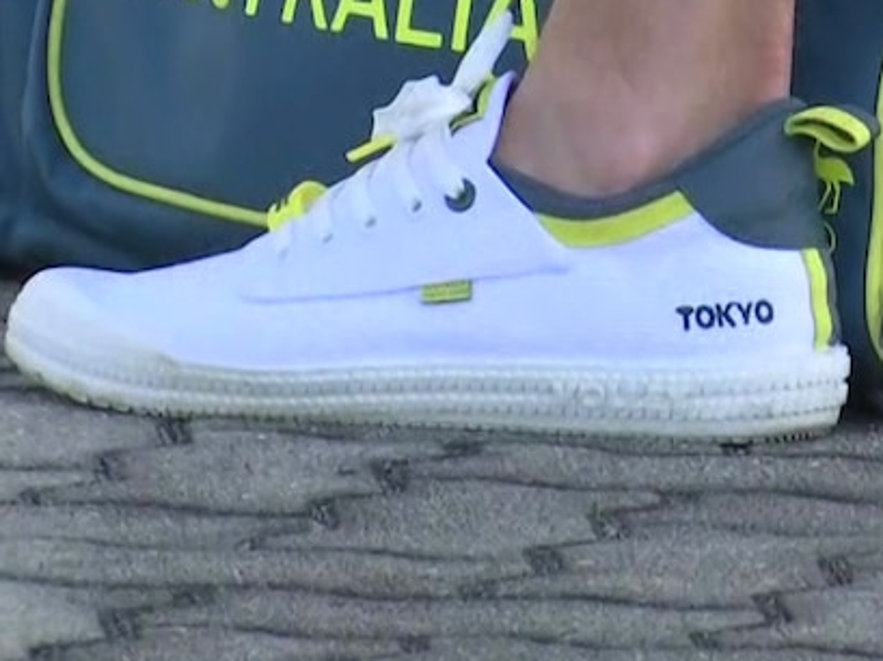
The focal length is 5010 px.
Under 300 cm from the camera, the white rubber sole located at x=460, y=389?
Yep.

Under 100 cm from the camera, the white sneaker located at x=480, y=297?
Nope.

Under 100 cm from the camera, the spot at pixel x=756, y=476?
Nope.

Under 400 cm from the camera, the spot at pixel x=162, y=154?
Yep.

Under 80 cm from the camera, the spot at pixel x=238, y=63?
Nope.

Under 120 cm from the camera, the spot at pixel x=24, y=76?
Nope.

